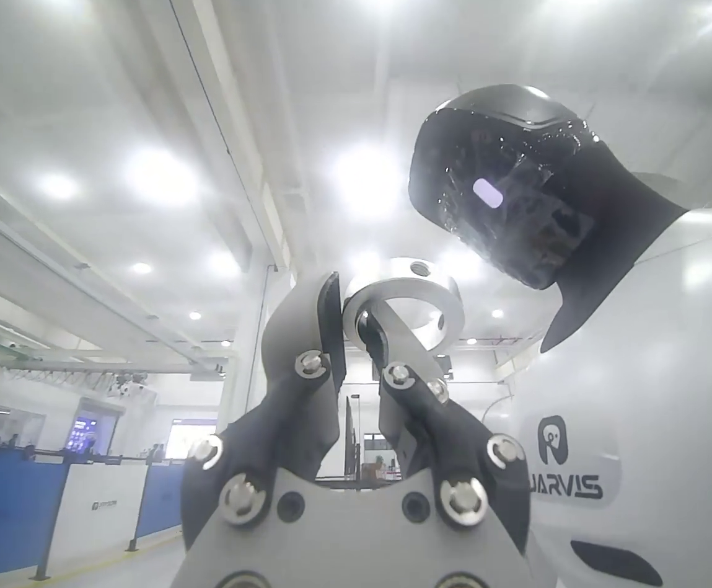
Give me the depth of pixel (33, 224).
A) 344 cm
B) 618 cm
C) 191 cm
D) 106 cm
A)
Give me the depth of pixel (90, 38).
A) 264 cm
B) 138 cm
C) 507 cm
A)
Give me the depth of pixel (584, 110).
A) 553 cm
B) 370 cm
C) 247 cm
B)
Give me the depth of pixel (319, 249).
A) 618 cm
B) 288 cm
A)
Give me the depth of pixel (85, 227).
A) 1930 cm
B) 881 cm
C) 4232 cm
D) 402 cm
D)
Give me the depth of pixel (82, 180).
A) 358 cm
B) 503 cm
A)
what is distance between pixel (319, 249) and pixel (90, 38)
A) 251 cm
B) 430 cm
B)
Tell me the distance from the viewpoint to pixel (181, 259).
A) 828 cm
B) 178 cm
C) 496 cm
D) 297 cm
C)
